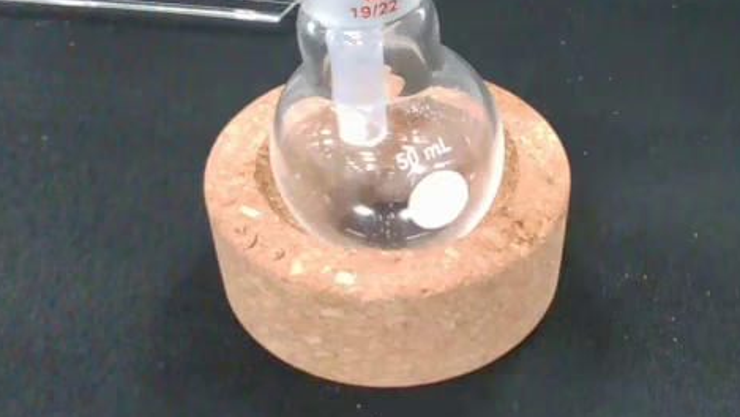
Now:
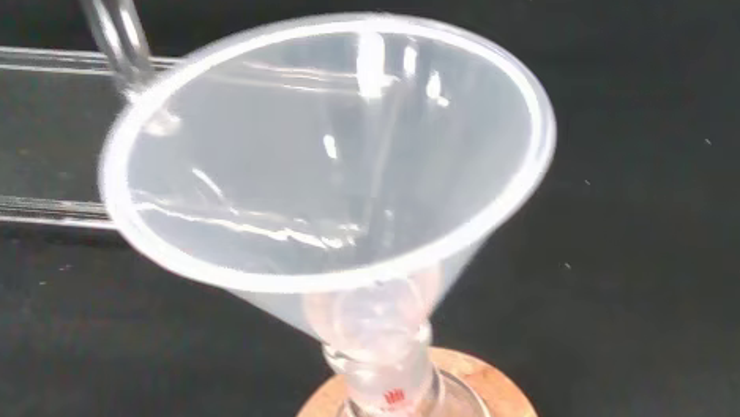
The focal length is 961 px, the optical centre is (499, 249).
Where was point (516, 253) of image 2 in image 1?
[495, 29]
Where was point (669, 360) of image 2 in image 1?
[694, 125]
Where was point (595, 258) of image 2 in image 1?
[591, 35]
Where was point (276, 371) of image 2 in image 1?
[194, 132]
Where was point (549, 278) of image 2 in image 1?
[538, 52]
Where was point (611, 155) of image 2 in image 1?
out of view
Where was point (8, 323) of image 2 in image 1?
out of view
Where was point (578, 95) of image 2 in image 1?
out of view
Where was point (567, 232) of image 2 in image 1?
[554, 13]
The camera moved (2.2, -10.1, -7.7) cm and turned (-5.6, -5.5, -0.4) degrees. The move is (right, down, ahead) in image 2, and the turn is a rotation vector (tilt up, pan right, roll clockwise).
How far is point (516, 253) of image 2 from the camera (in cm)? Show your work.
In image 1: (495, 29)
Lens distortion: small
With the camera's turn undone = (495, 29) rotated by (5.6, 5.5, 0.4) degrees = (591, -73)
Disparity in y = -73 - 253 = -326 px
Pixels from centre = -73 - 249 = -322 px
Depth = (focal length * move down - pixels from centre * move ahead) / disparity = (961 * (-10.1) - (-322) * (-7.7)) / (-326) = (-9706.1 - 2479.4) / (-326) = -12185.5 / (-326) = 37.4 cm
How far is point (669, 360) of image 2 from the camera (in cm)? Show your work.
In image 1: (694, 125)
Lens distortion: small
With the camera's turn undone = (694, 125) rotated by (5.6, 5.5, 0.4) degrees = (798, 25)
Disparity in y = 25 - 360 = -335 px
Pixels from centre = 25 - 249 = -224 px
Depth = (focal length * move down - pixels from centre * move ahead) / disparity = (961 * (-10.1) - (-224) * (-7.7)) / (-335) = (-9706.1 - 1724.8) / (-335) = -11430.9 / (-335) = 34.1 cm
